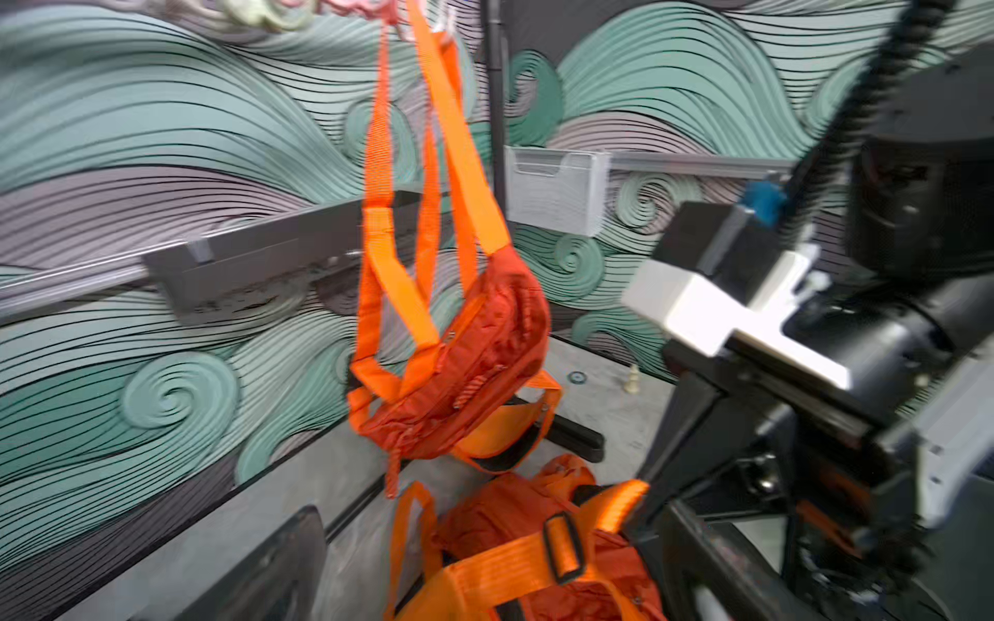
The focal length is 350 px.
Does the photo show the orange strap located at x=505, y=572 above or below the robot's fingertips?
Below.
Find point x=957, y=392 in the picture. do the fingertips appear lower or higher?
Lower.
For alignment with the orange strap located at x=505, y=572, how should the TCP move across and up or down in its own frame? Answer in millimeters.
Right 9 millimetres, then down 139 millimetres.
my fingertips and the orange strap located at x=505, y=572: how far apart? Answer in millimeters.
152 millimetres.
